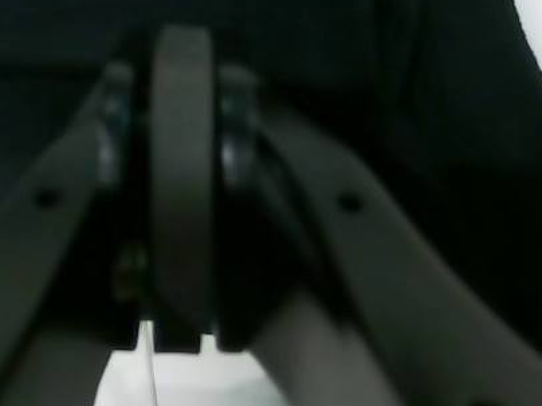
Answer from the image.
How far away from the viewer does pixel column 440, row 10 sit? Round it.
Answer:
Approx. 17 centimeters.
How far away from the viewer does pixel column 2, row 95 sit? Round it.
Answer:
Approx. 19 centimeters.
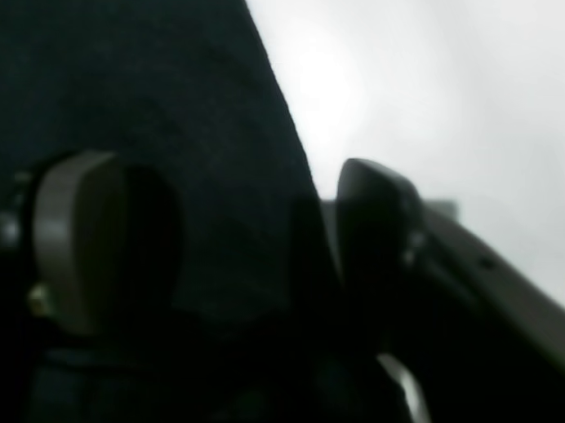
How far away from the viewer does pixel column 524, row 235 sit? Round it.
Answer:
Approx. 15 centimeters.
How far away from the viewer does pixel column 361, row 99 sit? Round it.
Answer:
Approx. 15 centimeters.
